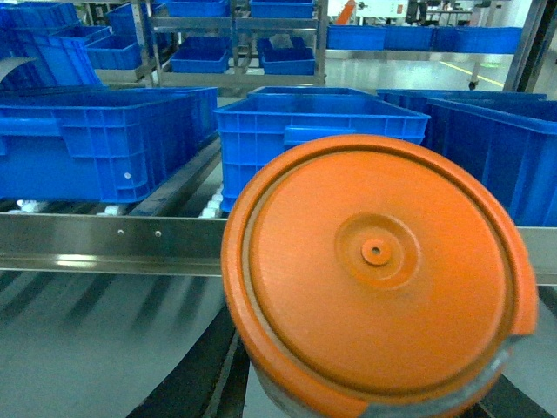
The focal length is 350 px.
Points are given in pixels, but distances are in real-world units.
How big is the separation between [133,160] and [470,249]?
60.1cm

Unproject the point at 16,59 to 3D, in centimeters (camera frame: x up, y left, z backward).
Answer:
(40.4, 69.1, -89.6)

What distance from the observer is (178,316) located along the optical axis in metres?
0.83

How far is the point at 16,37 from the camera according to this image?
974 mm

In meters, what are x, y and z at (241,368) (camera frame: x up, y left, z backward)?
(-0.033, 0.009, -0.075)

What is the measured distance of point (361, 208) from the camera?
0.212 ft

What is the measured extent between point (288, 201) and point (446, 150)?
833mm

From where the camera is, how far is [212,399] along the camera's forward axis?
6.3 cm

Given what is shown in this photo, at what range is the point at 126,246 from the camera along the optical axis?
20.76 inches

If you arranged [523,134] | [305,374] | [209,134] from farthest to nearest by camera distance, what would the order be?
[209,134] → [523,134] → [305,374]

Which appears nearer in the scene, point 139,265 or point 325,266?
point 325,266

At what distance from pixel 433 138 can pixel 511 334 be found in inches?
36.09

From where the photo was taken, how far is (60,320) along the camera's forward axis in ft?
2.68

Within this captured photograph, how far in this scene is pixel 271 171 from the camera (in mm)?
68

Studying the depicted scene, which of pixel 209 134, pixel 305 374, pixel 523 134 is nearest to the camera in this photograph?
pixel 305 374

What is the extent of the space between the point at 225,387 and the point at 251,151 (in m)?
0.48

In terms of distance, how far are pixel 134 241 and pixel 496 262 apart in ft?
1.74

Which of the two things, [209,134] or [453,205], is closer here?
[453,205]

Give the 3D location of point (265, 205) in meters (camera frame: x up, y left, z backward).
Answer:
(0.002, 0.004, -0.066)

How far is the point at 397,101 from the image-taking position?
3.526ft

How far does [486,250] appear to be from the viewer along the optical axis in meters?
0.06

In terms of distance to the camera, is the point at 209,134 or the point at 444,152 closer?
the point at 444,152
